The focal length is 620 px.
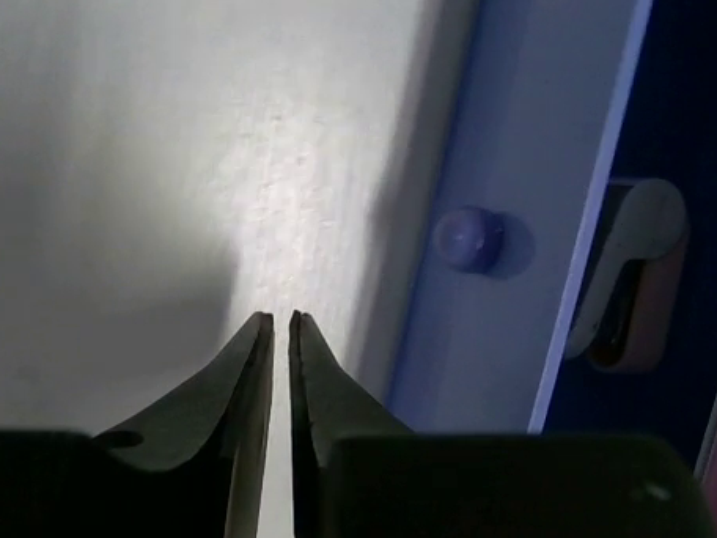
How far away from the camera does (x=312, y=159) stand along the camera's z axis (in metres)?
0.196

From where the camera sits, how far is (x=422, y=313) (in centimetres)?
20.3

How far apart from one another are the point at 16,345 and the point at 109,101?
0.077 m

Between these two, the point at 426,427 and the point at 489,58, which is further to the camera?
the point at 489,58

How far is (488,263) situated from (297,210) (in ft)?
0.207

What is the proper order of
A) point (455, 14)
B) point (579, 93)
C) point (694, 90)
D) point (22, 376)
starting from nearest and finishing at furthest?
point (579, 93)
point (22, 376)
point (455, 14)
point (694, 90)

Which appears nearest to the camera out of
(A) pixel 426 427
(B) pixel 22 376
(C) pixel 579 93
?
(A) pixel 426 427

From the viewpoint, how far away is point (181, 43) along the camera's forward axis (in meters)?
0.177

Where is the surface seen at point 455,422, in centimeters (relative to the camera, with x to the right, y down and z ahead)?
(2.6, 4.2, 17.3)

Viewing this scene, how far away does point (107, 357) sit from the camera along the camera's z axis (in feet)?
0.605

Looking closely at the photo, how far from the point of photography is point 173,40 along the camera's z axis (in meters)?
0.176

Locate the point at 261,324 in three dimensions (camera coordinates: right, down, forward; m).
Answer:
(-0.022, 0.013, 0.140)

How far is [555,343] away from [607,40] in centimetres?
6.9

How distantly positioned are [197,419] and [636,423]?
204 millimetres

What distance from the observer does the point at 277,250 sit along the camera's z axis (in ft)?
0.646

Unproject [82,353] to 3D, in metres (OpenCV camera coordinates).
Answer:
(-0.084, 0.026, 0.182)

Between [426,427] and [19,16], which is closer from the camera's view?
[426,427]

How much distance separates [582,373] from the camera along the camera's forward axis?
0.777ft

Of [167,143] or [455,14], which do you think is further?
[455,14]

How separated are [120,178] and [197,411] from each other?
0.361 feet

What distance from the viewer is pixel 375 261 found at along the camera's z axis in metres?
0.209

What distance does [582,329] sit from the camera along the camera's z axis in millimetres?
202

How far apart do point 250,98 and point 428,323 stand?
90mm
